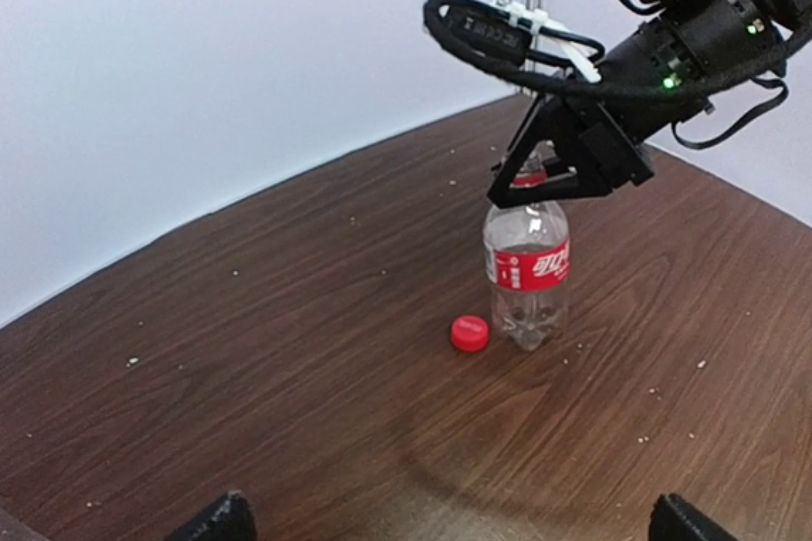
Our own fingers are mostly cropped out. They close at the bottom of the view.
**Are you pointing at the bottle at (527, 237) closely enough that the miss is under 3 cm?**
no

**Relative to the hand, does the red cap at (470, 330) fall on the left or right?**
right

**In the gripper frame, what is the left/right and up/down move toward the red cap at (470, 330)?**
right: 1.5 cm, down: 11.0 cm

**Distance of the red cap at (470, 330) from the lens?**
38.6 cm

